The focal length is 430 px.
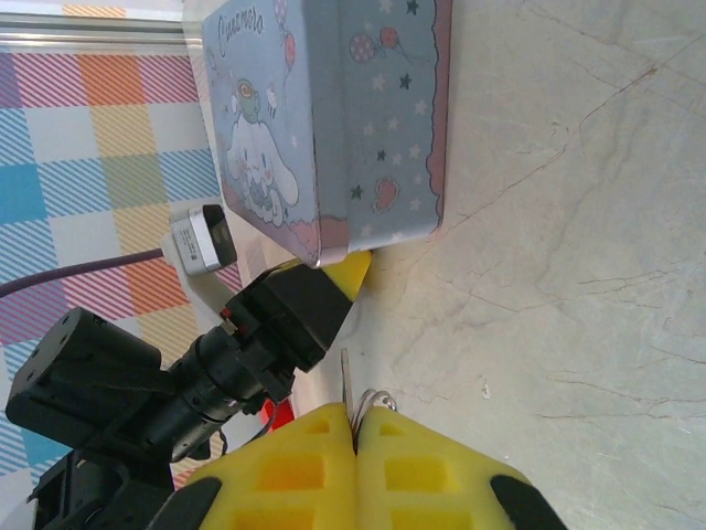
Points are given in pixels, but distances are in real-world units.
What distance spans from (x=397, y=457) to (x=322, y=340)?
0.186 m

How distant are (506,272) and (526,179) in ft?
0.143

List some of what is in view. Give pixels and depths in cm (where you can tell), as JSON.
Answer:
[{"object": "key", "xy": [345, 384]}, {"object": "small wire ring", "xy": [376, 399]}, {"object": "tin", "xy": [353, 122], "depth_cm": 18.0}]

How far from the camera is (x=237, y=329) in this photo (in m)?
0.257

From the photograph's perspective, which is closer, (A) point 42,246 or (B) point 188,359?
(B) point 188,359

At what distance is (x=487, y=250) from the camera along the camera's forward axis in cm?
20.7

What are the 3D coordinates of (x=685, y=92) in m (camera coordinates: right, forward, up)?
(0.098, 0.125, 0.051)

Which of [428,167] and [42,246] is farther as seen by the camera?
[42,246]

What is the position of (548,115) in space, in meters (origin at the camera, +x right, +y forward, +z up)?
(0.077, 0.164, 0.058)

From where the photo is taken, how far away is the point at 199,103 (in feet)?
2.549

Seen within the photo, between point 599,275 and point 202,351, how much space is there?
0.233 m

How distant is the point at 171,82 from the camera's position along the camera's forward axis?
761 millimetres

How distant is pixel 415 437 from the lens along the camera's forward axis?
75mm

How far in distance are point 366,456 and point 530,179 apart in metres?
0.146

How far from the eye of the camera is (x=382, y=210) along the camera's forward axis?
20.0 centimetres

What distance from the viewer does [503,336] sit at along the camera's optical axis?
209mm

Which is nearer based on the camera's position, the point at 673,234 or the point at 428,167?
the point at 673,234

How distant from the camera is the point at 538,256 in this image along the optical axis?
0.596 ft
